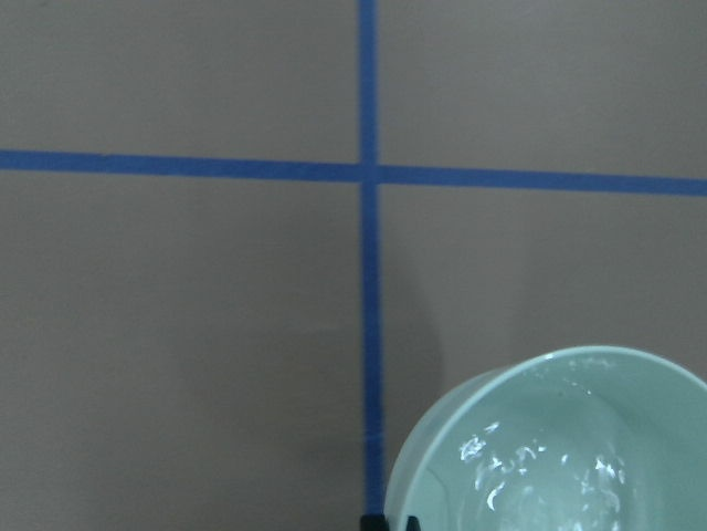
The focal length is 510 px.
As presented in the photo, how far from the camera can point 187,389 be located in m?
0.260

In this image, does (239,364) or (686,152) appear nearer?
(239,364)

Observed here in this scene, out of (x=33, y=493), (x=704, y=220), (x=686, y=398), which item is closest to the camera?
(x=686, y=398)

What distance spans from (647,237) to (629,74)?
0.309 feet

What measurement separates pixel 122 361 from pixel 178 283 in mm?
47

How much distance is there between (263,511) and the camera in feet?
0.853

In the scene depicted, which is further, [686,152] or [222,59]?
[686,152]

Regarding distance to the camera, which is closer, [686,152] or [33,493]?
[33,493]

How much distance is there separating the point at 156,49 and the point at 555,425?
0.873ft

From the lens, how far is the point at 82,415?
9.97 inches

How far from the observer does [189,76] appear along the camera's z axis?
0.267 m

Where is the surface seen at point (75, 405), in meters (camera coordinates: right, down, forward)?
(-0.137, 0.068, 0.253)

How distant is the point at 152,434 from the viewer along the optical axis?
10.11 inches

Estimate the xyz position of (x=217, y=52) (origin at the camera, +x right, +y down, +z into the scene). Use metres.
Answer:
(-0.072, -0.113, 0.269)

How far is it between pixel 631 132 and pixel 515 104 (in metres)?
0.070

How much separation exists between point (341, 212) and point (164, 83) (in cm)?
11.4

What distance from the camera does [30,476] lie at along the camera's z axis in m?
0.249

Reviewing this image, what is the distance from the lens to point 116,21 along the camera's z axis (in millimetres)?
265

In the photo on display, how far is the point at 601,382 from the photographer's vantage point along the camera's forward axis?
203mm

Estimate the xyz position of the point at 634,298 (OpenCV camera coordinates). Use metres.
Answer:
(0.158, 0.017, 0.287)

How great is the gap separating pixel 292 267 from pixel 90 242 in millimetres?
102

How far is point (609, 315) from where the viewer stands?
0.285 m

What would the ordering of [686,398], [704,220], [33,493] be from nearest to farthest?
[686,398]
[33,493]
[704,220]
